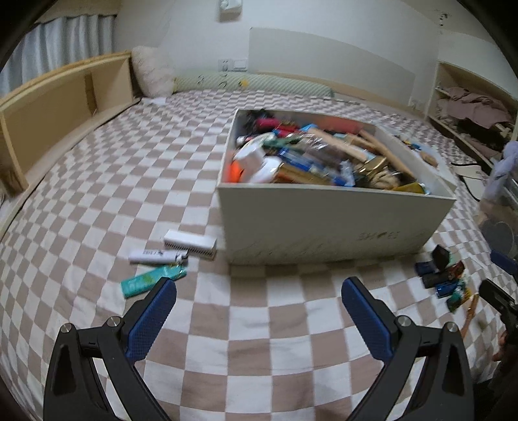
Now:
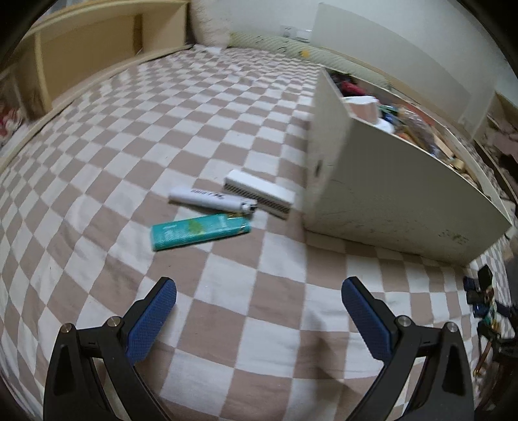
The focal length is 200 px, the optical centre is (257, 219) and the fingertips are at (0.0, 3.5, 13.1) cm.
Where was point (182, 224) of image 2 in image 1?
[139, 278]
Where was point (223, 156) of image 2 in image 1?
[166, 217]
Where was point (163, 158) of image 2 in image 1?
[122, 228]
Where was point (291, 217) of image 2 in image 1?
[217, 257]
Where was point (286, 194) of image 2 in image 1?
[209, 242]
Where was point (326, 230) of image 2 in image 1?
[246, 261]
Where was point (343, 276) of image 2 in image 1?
[263, 296]
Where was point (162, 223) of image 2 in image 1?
[127, 279]
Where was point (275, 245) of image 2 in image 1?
[205, 282]
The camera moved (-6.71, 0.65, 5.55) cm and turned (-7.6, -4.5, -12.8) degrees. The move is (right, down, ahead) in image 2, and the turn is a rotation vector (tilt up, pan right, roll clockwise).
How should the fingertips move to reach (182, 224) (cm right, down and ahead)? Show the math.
Match in image 1: (139, 278)
Lens distortion: too large to triangulate
Estimated depth ≈ 15.4 cm
Right of the camera ≈ -6.1 cm
Down from the camera ≈ 0.4 cm
Offset = (right, down, depth) - fingertips = (-6.1, 0.4, 15.4) - (0.0, 3.5, 13.1) = (-6.1, -3.1, 2.3) cm
Between the fingers? no
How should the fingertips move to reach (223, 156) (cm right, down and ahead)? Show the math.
Match in image 1: (166, 217)
Lens distortion: too large to triangulate
Estimated depth ≈ 22.4 cm
Right of the camera ≈ -4.0 cm
Down from the camera ≈ -7.4 cm
Offset = (right, down, depth) - fingertips = (-4.0, -7.4, 22.4) - (0.0, 3.5, 13.1) = (-4.0, -10.9, 9.3) cm
Between the fingers? no
